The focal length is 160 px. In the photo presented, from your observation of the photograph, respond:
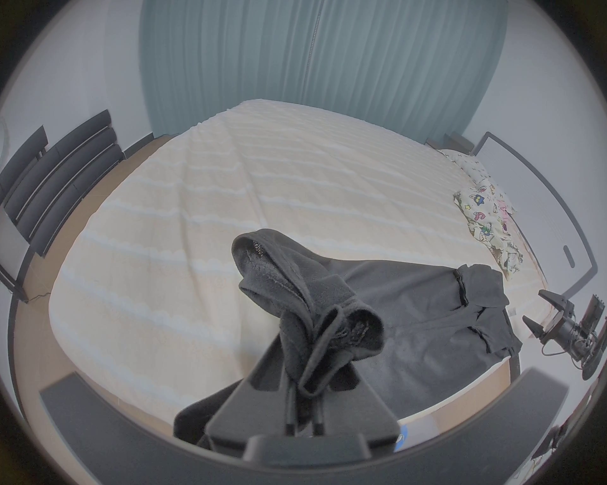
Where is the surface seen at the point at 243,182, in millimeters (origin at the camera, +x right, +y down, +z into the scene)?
(-108, -109, 279)

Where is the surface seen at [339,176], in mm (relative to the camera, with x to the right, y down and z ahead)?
(83, -150, 358)

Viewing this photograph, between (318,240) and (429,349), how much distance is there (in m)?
0.211

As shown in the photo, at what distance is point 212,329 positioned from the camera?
13.8 centimetres

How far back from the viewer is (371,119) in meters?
1.208

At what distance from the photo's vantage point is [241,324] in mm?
149

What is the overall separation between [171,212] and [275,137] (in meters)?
0.379

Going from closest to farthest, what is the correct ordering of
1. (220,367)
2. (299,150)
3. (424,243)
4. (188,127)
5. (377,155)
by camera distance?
1. (220,367)
2. (424,243)
3. (299,150)
4. (377,155)
5. (188,127)

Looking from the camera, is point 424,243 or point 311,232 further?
point 424,243

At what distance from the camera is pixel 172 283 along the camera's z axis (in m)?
0.153

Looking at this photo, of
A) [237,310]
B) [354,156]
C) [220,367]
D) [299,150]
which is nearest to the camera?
[220,367]

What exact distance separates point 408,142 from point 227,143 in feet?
3.765

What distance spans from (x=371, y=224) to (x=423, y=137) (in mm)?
1826

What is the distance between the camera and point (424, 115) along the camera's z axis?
1.086 meters

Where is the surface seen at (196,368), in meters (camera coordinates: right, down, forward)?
(-0.100, 0.118, 0.114)

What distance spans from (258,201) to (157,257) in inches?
6.64

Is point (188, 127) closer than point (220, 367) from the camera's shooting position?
No

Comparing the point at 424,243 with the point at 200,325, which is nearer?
the point at 200,325

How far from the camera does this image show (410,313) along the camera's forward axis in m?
0.182

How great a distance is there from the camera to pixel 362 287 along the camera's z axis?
19.3 centimetres

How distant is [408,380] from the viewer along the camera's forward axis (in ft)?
0.419

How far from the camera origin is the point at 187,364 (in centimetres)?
11.3

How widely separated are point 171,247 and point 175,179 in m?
0.167
